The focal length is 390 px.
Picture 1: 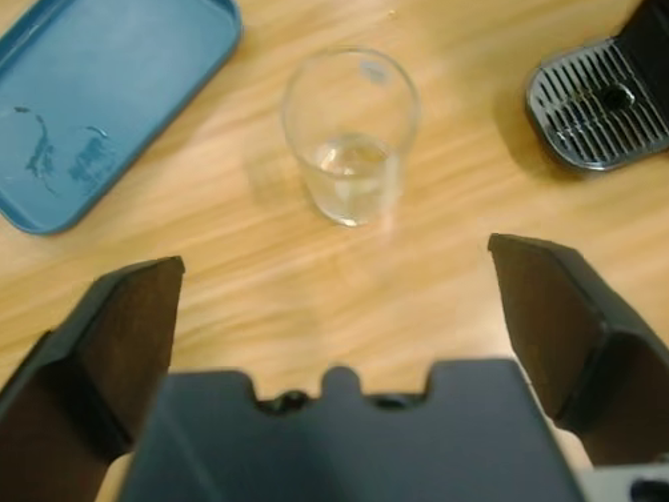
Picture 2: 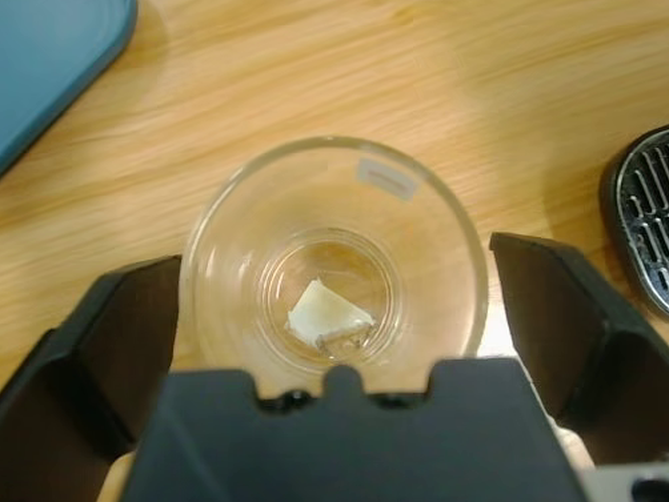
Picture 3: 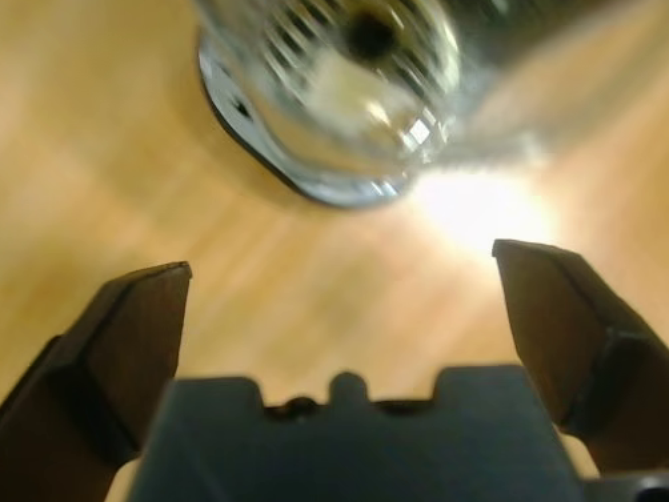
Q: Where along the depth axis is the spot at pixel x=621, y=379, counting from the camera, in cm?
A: ~7.2 centimeters
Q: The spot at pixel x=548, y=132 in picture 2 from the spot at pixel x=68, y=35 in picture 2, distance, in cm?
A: ~22.3 centimeters
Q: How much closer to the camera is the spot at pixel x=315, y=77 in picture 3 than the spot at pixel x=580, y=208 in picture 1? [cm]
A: 14.0 centimeters
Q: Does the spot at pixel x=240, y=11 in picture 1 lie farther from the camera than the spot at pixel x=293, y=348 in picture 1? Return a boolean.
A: True
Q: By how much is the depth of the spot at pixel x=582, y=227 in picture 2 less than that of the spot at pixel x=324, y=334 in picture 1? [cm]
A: 8.1 centimeters
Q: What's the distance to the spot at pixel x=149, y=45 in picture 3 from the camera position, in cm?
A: ~14.6 centimeters
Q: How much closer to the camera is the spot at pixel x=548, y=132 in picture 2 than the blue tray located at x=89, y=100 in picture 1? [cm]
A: 13.7 centimeters
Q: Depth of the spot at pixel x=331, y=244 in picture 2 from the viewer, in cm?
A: ~17.0 centimeters
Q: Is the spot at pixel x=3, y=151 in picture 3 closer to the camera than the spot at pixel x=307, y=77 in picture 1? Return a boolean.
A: True
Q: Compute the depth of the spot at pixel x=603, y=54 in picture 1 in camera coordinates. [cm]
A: ~26.7 centimeters
